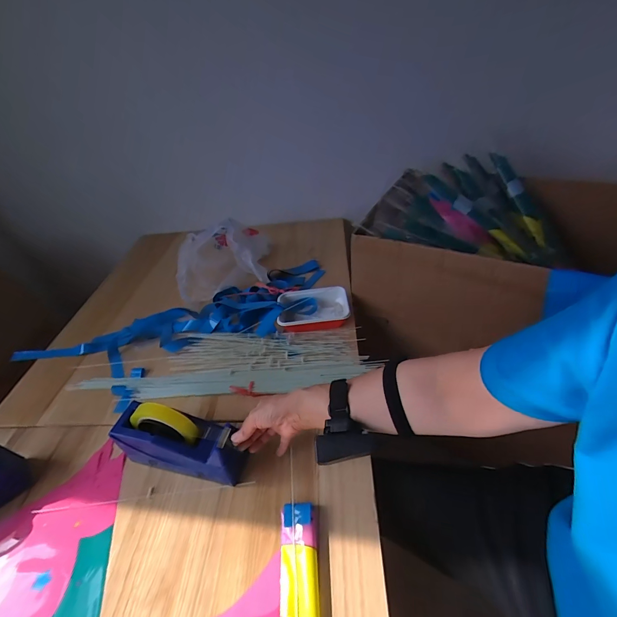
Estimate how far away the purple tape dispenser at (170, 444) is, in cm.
51.8
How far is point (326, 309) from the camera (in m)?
0.762
